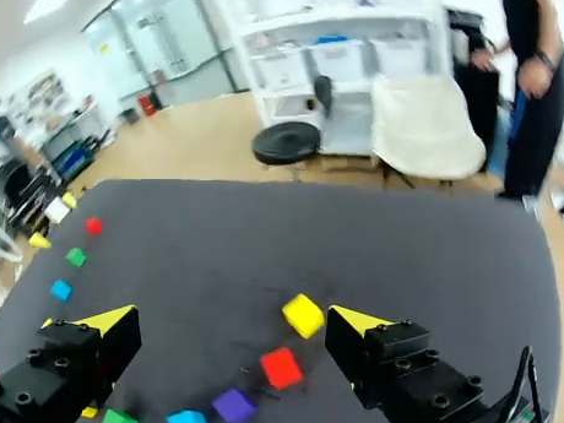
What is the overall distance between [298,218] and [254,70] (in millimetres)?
1309

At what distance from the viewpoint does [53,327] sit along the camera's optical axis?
0.178 feet

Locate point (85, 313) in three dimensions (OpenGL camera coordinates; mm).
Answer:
(-347, -186, -340)

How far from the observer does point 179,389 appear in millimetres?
241

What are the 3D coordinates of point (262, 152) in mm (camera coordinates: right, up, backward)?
(-76, 248, -1073)

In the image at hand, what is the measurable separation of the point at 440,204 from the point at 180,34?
4084 mm

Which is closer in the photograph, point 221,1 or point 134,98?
point 221,1

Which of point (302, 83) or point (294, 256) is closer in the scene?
point (294, 256)

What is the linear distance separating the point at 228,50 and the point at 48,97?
122.99 inches

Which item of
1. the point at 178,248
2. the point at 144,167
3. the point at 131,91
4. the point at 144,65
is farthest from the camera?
the point at 131,91

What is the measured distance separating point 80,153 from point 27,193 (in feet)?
13.124

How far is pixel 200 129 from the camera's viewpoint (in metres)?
2.779

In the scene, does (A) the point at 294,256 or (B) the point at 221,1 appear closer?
(A) the point at 294,256

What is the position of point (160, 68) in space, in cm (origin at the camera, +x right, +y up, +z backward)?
(-192.9, 243.9, -349.3)

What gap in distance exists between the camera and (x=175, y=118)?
3.378m

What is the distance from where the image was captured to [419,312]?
0.262 meters

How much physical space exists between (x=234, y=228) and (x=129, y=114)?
4.686 metres

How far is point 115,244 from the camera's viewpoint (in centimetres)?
46.1

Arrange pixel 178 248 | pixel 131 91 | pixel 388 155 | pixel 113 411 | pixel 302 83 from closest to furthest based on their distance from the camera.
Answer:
pixel 113 411, pixel 178 248, pixel 388 155, pixel 302 83, pixel 131 91

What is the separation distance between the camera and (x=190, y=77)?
3.556 meters

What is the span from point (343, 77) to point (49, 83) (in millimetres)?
4583

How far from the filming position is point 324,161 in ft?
5.700

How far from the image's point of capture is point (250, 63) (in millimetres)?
1348
